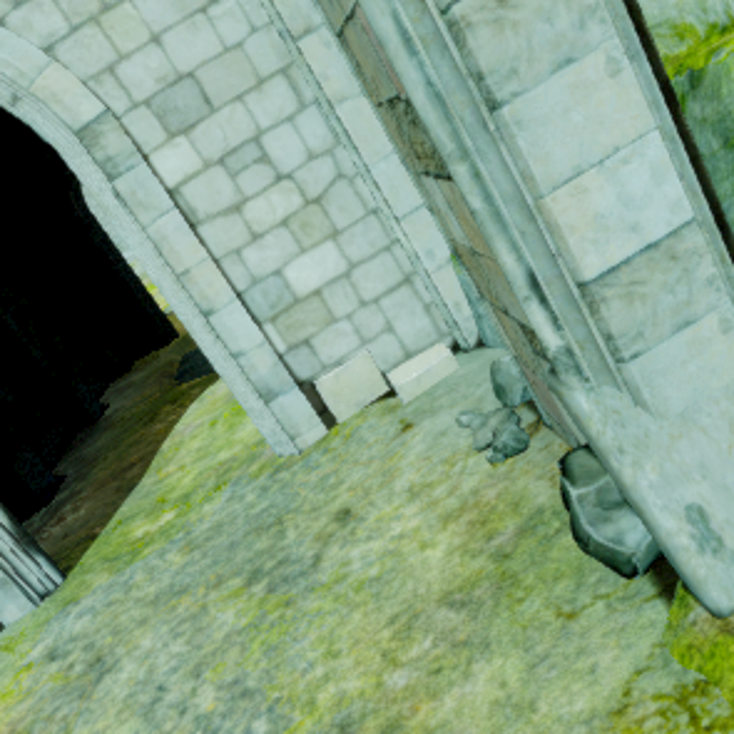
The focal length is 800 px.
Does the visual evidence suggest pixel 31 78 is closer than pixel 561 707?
No

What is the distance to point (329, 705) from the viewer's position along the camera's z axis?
3849 millimetres

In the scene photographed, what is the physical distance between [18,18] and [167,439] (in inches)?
215

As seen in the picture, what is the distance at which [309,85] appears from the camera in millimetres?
6344

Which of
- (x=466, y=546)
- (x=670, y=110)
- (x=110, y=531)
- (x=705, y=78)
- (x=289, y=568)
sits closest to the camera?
(x=670, y=110)

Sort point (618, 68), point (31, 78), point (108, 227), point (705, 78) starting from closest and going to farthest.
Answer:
point (618, 68)
point (705, 78)
point (31, 78)
point (108, 227)

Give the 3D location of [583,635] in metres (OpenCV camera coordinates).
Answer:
(0.93, 1.15, 3.30)

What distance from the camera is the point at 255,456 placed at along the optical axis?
26.7 ft

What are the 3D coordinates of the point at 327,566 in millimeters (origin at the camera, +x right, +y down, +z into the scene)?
(-246, 1296, 5107)

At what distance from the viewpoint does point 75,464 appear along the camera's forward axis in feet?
40.1

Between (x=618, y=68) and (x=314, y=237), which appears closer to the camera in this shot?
(x=618, y=68)

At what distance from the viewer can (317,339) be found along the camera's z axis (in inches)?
283

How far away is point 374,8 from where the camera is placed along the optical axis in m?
2.78

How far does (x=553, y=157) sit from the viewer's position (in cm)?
280

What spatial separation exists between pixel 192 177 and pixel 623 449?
4756 mm

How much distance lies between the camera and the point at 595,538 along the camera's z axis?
11.4 ft

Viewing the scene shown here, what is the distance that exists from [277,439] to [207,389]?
459 cm

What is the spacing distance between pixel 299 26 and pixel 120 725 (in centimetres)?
506

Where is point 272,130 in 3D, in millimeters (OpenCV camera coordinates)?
(-761, -1931, 6720)

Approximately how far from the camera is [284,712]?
3997 mm

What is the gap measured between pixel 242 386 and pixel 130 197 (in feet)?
6.07

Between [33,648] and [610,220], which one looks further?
[33,648]

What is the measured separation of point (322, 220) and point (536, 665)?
15.0ft
